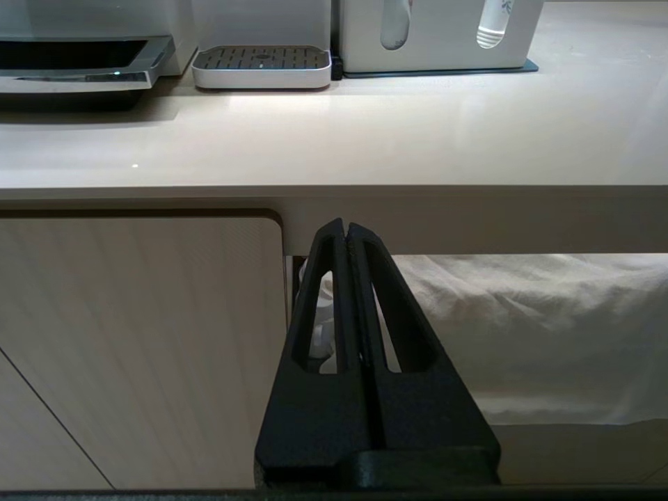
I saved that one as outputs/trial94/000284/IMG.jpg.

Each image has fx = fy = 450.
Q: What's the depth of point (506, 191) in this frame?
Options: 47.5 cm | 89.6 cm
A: 47.5 cm
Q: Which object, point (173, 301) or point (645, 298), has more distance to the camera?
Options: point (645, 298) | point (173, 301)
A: point (645, 298)
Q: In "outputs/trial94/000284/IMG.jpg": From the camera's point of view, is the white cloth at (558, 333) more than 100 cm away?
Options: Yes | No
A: No
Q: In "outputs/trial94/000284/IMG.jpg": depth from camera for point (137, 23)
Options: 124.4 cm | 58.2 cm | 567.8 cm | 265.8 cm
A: 58.2 cm
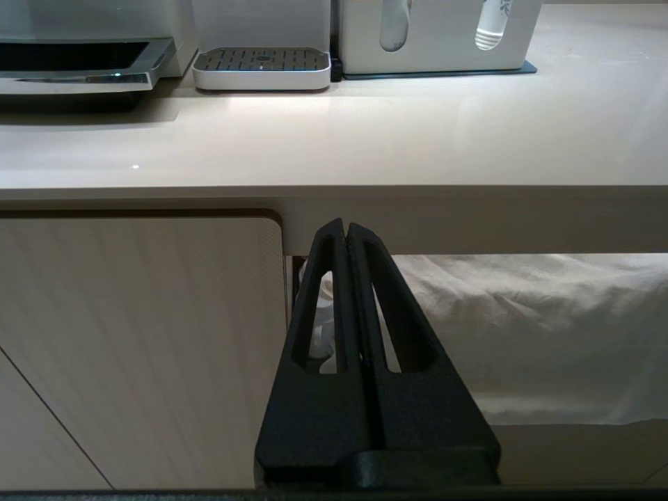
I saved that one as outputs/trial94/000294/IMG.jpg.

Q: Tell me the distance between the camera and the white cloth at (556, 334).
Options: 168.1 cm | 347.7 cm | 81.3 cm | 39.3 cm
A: 81.3 cm
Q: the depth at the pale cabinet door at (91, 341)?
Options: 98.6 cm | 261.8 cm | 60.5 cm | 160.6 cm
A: 60.5 cm
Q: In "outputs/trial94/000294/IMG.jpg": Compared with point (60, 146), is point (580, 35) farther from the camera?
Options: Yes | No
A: Yes
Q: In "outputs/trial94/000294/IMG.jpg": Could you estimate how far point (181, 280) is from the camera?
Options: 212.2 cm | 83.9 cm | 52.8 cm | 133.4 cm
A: 52.8 cm
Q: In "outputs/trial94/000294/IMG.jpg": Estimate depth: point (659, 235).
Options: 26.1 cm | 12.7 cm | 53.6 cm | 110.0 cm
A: 53.6 cm
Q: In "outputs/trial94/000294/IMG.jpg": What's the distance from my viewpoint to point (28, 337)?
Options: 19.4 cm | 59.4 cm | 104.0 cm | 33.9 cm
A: 59.4 cm
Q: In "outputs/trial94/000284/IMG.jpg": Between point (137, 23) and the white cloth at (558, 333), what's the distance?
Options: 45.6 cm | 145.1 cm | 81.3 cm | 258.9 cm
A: 81.3 cm
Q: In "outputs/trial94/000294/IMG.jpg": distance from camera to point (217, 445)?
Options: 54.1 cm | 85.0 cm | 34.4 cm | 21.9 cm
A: 85.0 cm
